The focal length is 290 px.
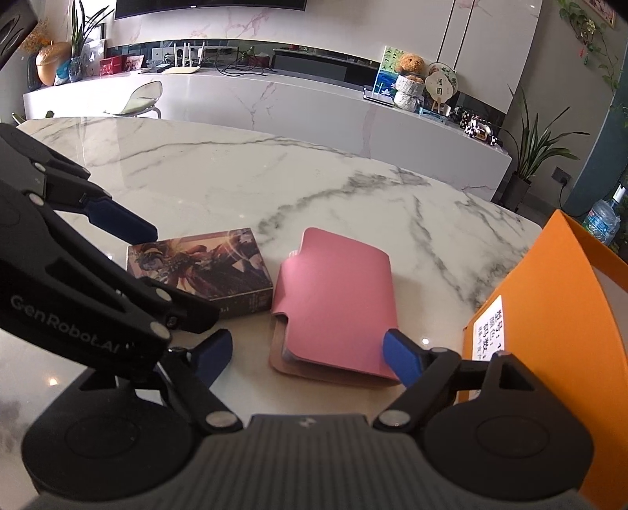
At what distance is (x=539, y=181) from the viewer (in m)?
1.430

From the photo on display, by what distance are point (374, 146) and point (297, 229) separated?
1223mm

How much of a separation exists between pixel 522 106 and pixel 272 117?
1400 millimetres

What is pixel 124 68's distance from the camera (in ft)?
4.297

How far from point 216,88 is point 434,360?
4.969 feet

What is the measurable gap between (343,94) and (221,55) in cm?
73.2

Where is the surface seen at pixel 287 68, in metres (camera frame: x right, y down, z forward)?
(-0.118, -1.060, 1.336)

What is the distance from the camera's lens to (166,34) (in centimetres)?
119.4

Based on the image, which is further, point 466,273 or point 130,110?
point 130,110

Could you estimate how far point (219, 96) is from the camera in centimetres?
123.7

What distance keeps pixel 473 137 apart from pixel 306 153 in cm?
124.3

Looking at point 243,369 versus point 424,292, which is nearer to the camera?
point 243,369

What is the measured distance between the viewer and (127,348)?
0.222ft

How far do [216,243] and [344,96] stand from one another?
1.257m

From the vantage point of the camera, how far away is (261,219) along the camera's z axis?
0.247m

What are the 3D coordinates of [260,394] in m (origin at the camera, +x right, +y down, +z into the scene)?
(-0.025, 0.068, 0.142)

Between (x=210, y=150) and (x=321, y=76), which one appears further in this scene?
(x=321, y=76)

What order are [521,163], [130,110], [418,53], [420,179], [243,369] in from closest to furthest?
1. [243,369]
2. [420,179]
3. [130,110]
4. [418,53]
5. [521,163]

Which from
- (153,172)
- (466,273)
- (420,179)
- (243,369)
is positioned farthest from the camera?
(420,179)

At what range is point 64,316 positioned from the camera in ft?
0.166

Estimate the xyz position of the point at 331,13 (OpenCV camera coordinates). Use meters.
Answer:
(0.112, -1.250, 1.067)

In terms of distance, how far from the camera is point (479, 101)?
1.218 m

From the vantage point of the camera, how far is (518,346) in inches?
4.60
